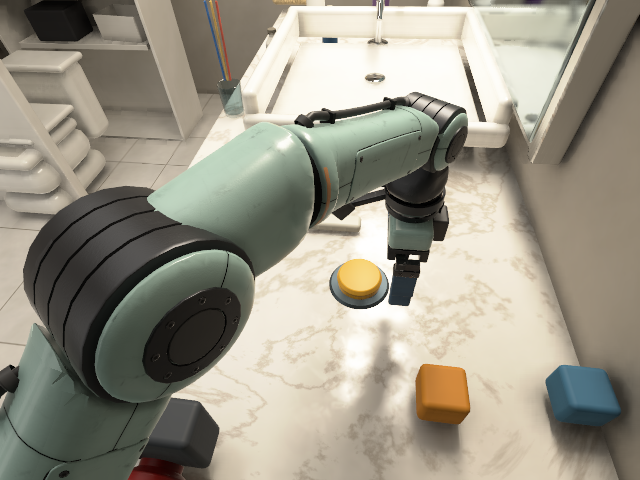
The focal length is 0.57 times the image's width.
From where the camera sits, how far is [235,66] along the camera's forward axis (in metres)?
2.690

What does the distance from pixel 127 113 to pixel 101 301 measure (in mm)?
2987

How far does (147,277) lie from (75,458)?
4.00 inches

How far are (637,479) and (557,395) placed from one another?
4.33 inches

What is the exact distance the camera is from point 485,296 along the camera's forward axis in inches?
25.66

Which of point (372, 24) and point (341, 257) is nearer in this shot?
point (341, 257)

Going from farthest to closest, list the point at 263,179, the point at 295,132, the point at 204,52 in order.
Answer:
the point at 204,52 > the point at 295,132 > the point at 263,179

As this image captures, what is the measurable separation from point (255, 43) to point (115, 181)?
1.305 m

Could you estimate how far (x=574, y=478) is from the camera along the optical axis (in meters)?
0.469

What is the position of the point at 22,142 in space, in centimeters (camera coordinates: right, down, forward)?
(-137.8, -45.2, 173.2)

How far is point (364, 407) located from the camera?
1.754 ft

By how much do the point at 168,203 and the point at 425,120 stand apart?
0.231 metres

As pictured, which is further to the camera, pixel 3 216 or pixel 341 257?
pixel 3 216

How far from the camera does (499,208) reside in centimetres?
79.7

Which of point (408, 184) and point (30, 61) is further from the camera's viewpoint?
point (30, 61)

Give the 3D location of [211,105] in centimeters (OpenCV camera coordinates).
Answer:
(-79.7, -98.8, 274.9)

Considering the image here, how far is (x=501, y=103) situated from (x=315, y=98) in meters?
0.459

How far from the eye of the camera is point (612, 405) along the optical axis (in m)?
0.456

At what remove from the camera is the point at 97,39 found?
212.2cm

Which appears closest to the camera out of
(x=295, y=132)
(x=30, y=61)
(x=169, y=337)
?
(x=169, y=337)

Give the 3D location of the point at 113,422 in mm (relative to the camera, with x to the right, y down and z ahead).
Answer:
(-101, 89, 182)

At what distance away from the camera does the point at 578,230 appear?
1.954ft

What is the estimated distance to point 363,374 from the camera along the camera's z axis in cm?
56.7
